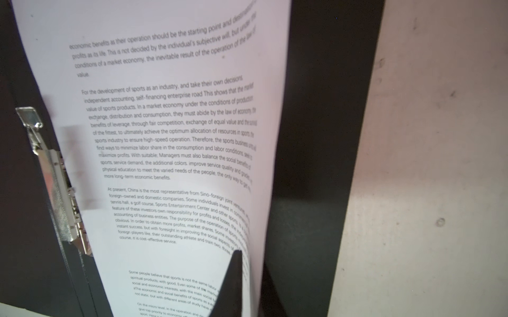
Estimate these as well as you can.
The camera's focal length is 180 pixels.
the metal spine clip forward distance from tips along the approach axis:
4.4 cm
the metal spine clip lateral side relative to the gripper:
left
